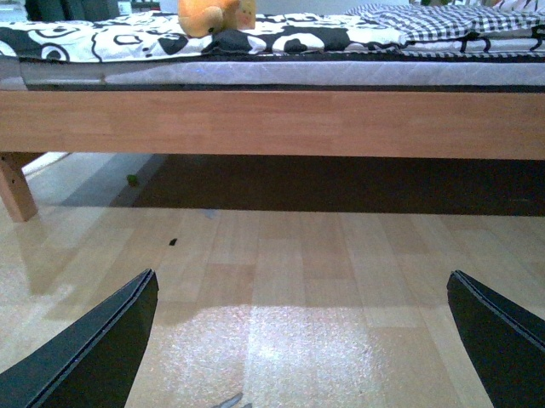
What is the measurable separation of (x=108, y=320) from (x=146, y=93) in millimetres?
874

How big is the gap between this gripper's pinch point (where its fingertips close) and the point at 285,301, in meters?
0.737

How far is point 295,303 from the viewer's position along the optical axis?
80.3 centimetres

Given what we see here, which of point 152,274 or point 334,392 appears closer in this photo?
point 152,274

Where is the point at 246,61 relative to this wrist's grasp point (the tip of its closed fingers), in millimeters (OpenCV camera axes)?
(-72, -383, 730)

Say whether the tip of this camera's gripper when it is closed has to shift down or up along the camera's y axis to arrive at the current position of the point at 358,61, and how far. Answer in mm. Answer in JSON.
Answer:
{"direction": "up", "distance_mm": 385}

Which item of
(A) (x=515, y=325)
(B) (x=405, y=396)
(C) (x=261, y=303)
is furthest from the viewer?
(C) (x=261, y=303)

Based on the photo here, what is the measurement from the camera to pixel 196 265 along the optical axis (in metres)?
0.919

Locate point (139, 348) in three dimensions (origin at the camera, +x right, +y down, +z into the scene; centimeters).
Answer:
(-3.5, 3.7, 8.9)

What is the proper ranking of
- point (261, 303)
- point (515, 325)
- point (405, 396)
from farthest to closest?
point (261, 303) → point (405, 396) → point (515, 325)

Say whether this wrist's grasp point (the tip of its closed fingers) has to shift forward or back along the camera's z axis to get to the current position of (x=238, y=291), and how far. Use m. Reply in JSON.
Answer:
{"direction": "forward", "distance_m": 0.737}

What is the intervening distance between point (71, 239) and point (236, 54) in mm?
729

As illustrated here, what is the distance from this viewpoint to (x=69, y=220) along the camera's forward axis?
1.107 metres

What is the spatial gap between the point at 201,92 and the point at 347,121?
37.3cm

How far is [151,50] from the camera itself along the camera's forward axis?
82.9 centimetres

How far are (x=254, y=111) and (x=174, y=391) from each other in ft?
2.092

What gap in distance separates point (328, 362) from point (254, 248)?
0.408 metres

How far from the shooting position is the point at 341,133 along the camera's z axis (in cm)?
86.4

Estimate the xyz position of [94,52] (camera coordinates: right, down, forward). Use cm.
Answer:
(-44.1, -38.7, 83.3)

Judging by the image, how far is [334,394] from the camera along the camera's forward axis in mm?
598

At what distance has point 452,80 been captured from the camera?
0.831m

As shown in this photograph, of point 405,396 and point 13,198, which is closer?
point 405,396

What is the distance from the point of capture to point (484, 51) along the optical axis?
0.825m

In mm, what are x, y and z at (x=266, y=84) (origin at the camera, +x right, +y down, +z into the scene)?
(-16, -311, 851)

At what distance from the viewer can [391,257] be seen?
3.105 ft

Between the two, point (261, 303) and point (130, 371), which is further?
point (261, 303)
